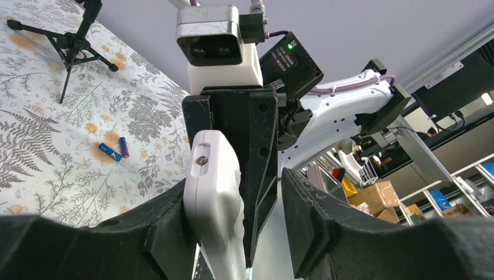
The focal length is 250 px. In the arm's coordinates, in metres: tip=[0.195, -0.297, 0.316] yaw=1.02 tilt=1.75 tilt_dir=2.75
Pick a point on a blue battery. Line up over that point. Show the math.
Blue battery: at (108, 151)
Spot straight below the gripper: below the picture
Gap right in the picture ≈ -0.072 m
Gap up in the picture ≈ 0.242 m
Picture right, in the arm's axes = (cos(yaw), sin(yaw)) = (cos(1.02), sin(1.02)) = (0.523, 0.852)
Picture up, in the arm's axes = (-sin(yaw), cos(yaw)) = (-0.852, 0.523)
Move = gap right × picture right + gap up × picture up = -0.072 × (0.523, 0.852) + 0.242 × (-0.852, 0.523) = (-0.244, 0.065) m
Goal = tip + move = (0.195, -0.297) + (-0.244, 0.065) = (-0.049, -0.232) m
Distance to move = √((-0.244)² + 0.065²) = 0.253 m
Lined up already (within 0.02 m)? 0.253 ≥ 0.02, so no
